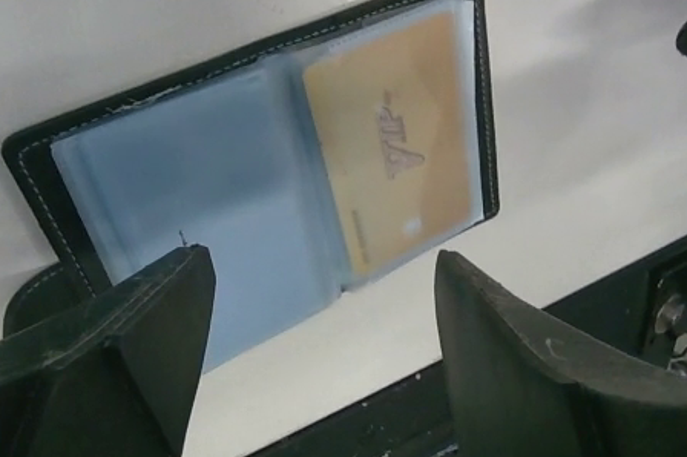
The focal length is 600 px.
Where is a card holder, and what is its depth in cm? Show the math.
Location: (321, 154)
Edge pixels: (66, 267), (492, 109)
Apparent size = √((492 − 66)² + (267 − 109)²) = 454 px
Physical size ≈ 15.7 cm
Depth = focal length × physical size ÷ apparent size = 600 × 15.7 ÷ 454 = 20.7 cm
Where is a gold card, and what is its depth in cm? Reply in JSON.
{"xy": [385, 97], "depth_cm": 19.9}
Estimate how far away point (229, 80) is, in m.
0.173
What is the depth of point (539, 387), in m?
0.068
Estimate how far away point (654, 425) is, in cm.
4.5
